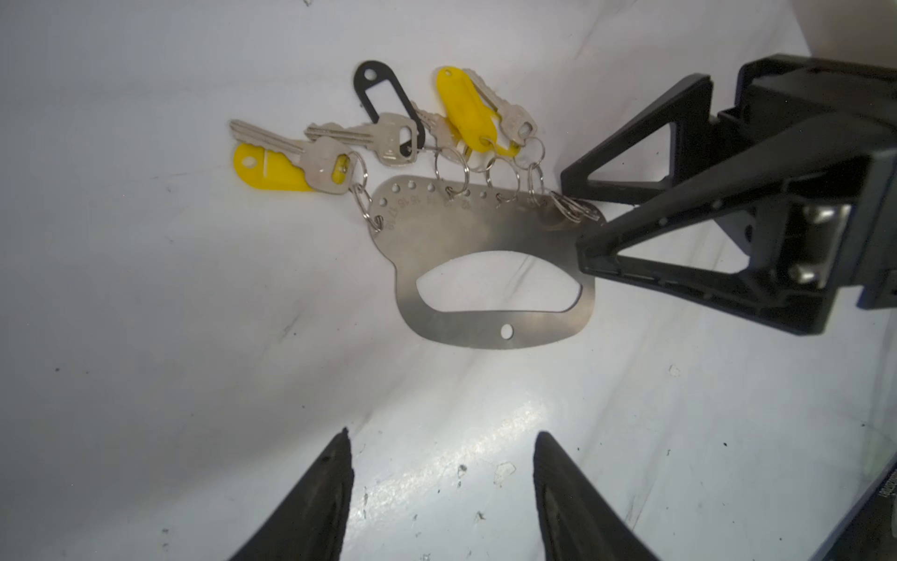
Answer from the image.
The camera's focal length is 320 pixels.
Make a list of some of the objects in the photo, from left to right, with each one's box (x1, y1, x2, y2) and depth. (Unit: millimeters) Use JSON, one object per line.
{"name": "silver key", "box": [229, 120, 355, 194], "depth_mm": 148}
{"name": "yellow plastic key tag", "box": [234, 144, 349, 191], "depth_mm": 141}
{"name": "silver key", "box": [305, 113, 418, 166], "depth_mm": 162}
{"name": "black plastic key tag", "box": [353, 60, 425, 157], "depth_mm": 163}
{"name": "silver key", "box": [411, 101, 461, 148], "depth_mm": 174}
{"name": "yellow plastic key tag", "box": [436, 66, 520, 156], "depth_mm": 177}
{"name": "silver key", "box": [463, 68, 537, 145], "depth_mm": 191}

